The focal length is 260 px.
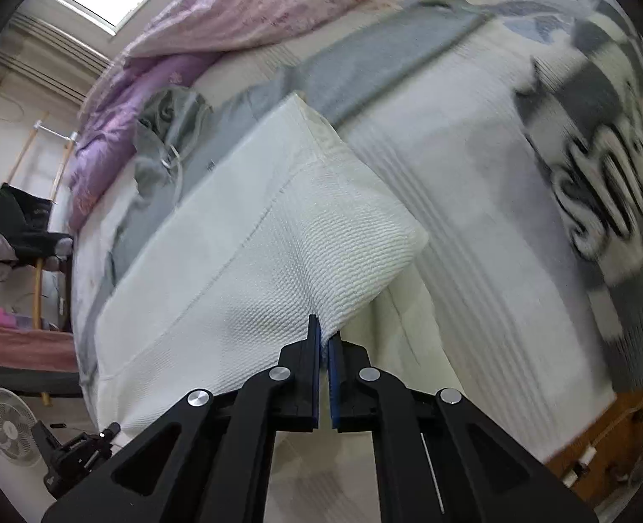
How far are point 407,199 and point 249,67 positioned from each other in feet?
1.39

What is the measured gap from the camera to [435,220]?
0.21 m

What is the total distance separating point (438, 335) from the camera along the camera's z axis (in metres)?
0.19

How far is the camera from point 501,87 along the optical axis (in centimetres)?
20.1

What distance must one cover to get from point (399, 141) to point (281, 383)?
0.25 meters

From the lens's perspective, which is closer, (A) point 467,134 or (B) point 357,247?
(B) point 357,247

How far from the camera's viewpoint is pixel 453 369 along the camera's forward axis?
0.18m

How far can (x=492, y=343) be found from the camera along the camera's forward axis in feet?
0.57

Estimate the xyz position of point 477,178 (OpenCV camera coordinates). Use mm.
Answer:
(146, -77, 204)

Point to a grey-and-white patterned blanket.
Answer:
(595, 160)

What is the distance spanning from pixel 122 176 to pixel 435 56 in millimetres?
745

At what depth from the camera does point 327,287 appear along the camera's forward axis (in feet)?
0.41

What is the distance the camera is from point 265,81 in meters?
0.36

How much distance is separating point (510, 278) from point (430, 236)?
0.08 meters

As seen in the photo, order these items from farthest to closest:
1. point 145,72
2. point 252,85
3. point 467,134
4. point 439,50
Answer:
point 145,72, point 252,85, point 439,50, point 467,134

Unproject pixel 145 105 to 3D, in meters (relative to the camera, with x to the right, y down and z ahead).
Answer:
(-0.422, -0.370, 0.430)

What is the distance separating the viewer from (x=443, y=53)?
0.24 m

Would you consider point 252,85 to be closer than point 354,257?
No

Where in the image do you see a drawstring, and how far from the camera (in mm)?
[179, 171], 381 mm

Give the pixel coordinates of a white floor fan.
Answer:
(7,427)
